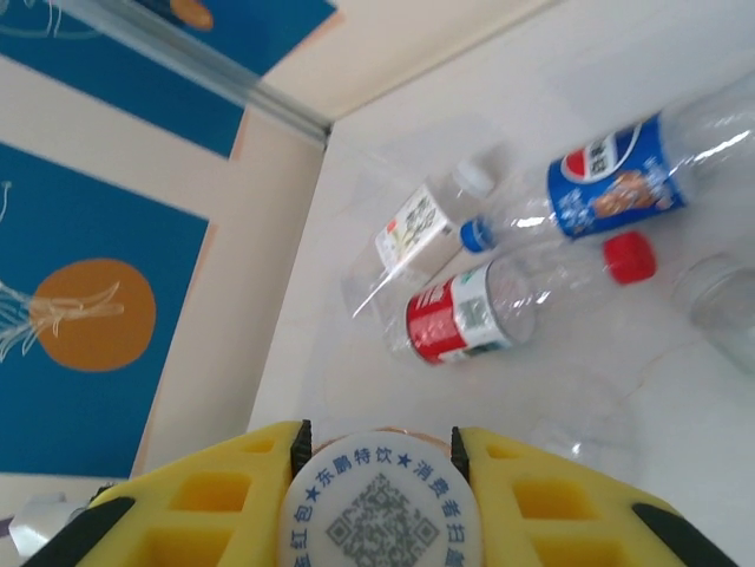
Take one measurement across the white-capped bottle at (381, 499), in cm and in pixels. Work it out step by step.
Real size ≈ 2.7 cm
Endpoints: (286, 499), (474, 499)
Size in pixels = 474 - 286 = 188 px
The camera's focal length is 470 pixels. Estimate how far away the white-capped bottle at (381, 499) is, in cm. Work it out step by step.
Distance = focal length * real size / size in pixels = 470 * 2.7 / 188 = 6.8 cm
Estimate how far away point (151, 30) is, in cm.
67.6
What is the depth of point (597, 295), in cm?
33.1
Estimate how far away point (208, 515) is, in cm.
6.0
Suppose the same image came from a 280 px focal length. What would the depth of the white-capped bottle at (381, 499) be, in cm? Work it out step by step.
Distance = focal length * real size / size in pixels = 280 * 2.7 / 188 = 4.0 cm
